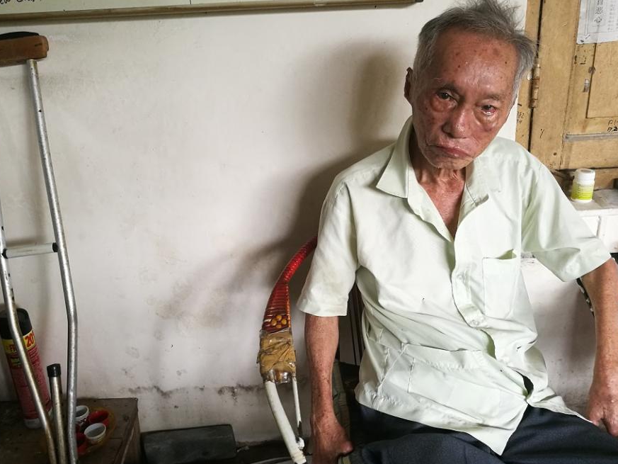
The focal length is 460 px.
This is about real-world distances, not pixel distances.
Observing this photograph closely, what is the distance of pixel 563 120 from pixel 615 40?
23cm

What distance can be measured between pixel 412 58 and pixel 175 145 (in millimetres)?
711

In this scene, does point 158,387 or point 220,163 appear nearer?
point 220,163

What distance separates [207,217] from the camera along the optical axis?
1.43 meters

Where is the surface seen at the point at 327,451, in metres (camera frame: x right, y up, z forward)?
(0.04, -0.52, 1.11)

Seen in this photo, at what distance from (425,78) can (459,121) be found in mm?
118

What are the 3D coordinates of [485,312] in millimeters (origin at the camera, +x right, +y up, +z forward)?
(443, -202, 1165)

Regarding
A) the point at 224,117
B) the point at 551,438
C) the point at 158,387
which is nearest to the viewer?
the point at 551,438

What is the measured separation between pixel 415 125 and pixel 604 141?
0.70m

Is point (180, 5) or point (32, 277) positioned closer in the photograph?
point (180, 5)

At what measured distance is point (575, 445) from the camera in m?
1.08

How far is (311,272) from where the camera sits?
46.2 inches

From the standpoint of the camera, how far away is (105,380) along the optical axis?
5.47 feet

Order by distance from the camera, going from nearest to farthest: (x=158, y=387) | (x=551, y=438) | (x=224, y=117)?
(x=551, y=438) < (x=224, y=117) < (x=158, y=387)

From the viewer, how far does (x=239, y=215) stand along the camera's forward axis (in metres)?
1.43

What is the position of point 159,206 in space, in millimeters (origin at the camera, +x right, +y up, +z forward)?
(-458, 78, 1422)

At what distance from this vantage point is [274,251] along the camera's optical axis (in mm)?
1483

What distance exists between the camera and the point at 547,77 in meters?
1.31

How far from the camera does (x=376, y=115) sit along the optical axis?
1.32 metres

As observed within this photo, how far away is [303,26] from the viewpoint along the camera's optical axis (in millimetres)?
1233

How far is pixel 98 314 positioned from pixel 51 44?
847 mm

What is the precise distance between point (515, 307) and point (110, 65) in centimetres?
128
